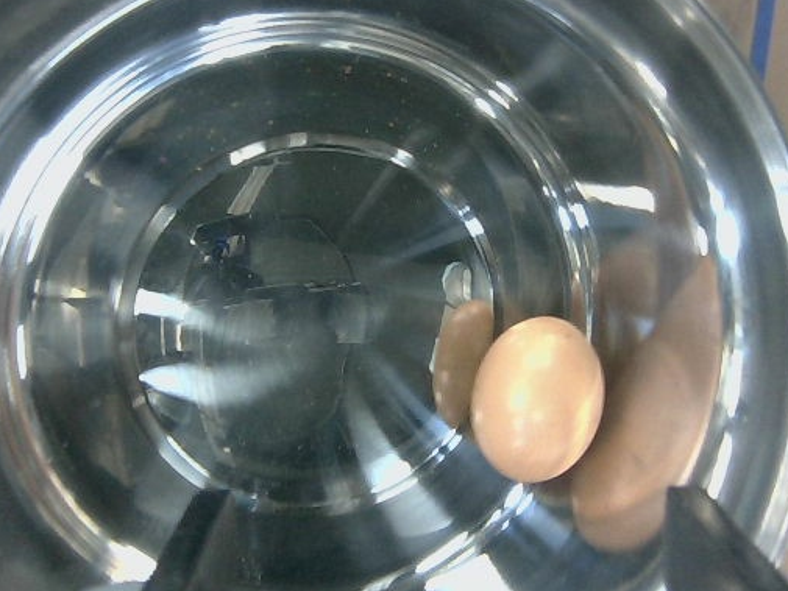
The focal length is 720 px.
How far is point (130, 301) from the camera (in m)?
0.237
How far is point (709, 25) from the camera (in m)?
0.173
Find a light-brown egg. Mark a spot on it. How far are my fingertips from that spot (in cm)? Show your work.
Where the fingertips would meet: at (445, 506), depth ≈ 16.0 cm
Light-brown egg: at (539, 384), depth ≈ 23.5 cm
Forward = object depth − fingertip depth = 23.5 − 16.0 = 7.5 cm
Right of the fingertips ≈ 3.6 cm
Down from the fingertips ≈ -1.3 cm
Straight-line distance = √(forward² + right² + down²) = √(7.5² + 3.6² + (-1.3)²) = 8.4 cm
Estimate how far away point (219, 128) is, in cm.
22.8
